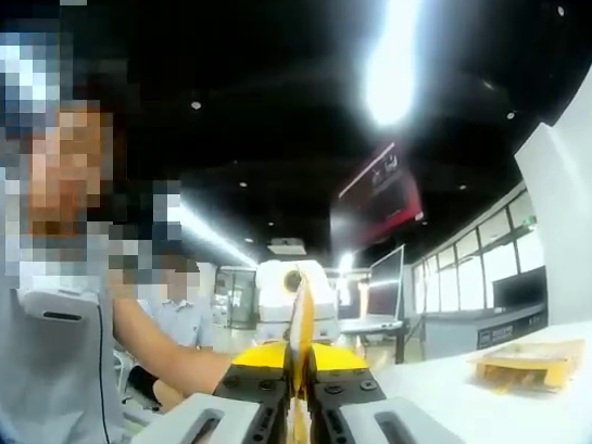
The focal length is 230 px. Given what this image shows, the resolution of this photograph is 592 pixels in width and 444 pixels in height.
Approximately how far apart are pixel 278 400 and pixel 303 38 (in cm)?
215.4

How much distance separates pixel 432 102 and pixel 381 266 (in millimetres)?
2089

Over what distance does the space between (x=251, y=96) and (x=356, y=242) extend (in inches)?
72.43

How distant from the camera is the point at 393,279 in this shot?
2.540 ft

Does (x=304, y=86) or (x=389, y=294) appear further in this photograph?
(x=304, y=86)

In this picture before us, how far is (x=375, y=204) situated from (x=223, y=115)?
6.705ft

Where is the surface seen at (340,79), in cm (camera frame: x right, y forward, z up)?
(40.5, 184.7, 135.4)

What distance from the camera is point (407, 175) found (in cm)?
71.5

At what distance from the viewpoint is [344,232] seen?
3.884 ft

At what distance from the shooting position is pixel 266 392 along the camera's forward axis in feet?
0.204

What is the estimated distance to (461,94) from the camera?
5.656 feet

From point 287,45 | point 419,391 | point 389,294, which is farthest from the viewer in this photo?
point 287,45

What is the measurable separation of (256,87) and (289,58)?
1.460 ft

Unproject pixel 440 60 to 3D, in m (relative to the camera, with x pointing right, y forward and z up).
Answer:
(1.338, 1.445, 1.572)

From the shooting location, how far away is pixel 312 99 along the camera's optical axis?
2.066m

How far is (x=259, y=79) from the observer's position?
1.871 meters

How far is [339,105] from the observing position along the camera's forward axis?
6.950ft

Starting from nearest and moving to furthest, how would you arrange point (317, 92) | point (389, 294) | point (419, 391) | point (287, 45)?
1. point (419, 391)
2. point (389, 294)
3. point (287, 45)
4. point (317, 92)

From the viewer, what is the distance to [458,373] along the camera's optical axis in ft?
1.220

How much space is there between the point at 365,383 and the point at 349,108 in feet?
8.086

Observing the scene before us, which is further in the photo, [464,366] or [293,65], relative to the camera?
[293,65]

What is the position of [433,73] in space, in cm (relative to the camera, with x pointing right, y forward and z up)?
(132.3, 159.8, 149.0)

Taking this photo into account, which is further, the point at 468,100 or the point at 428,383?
the point at 468,100
